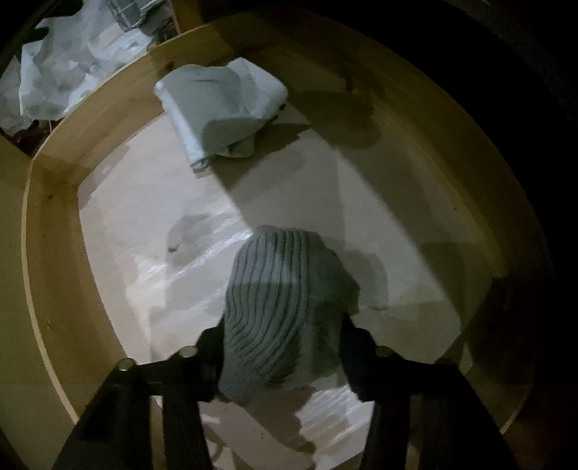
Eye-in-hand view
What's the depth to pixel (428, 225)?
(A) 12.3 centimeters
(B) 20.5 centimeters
(A) 12.3 centimeters
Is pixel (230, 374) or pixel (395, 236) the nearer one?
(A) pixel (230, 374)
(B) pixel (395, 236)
(A) pixel (230, 374)
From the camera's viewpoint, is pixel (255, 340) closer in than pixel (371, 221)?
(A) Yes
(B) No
(A) Yes
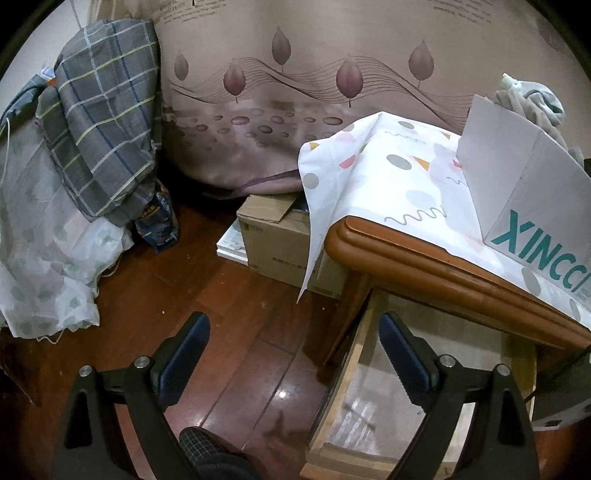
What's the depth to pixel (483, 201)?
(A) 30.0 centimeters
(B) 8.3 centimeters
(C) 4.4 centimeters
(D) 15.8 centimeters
(D) 15.8 centimeters
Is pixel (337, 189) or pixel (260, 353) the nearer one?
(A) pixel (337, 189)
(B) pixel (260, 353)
(A) pixel (337, 189)
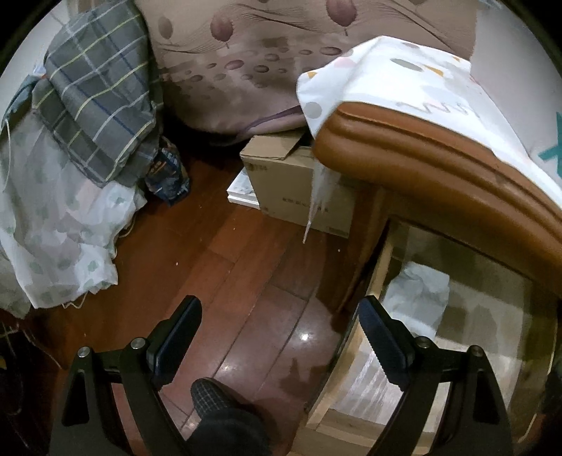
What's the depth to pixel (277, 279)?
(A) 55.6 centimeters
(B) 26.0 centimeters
(A) 55.6 centimeters
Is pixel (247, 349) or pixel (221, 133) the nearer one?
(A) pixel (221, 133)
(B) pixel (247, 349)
(B) pixel (247, 349)
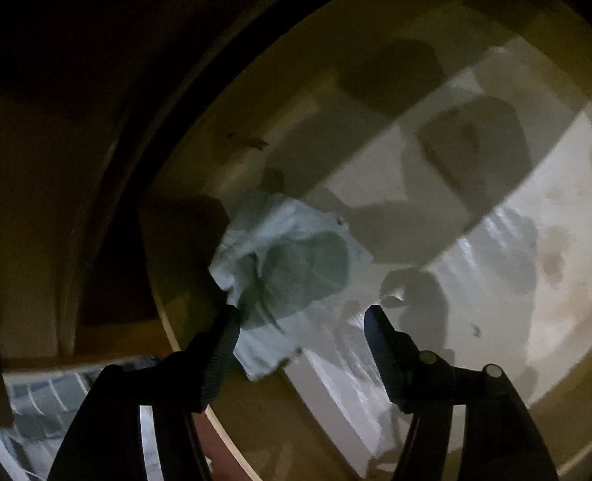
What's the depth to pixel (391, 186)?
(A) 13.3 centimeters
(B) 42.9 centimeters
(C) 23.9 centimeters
(A) 13.3 centimeters
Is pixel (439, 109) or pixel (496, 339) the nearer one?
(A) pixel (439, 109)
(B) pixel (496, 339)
(B) pixel (496, 339)
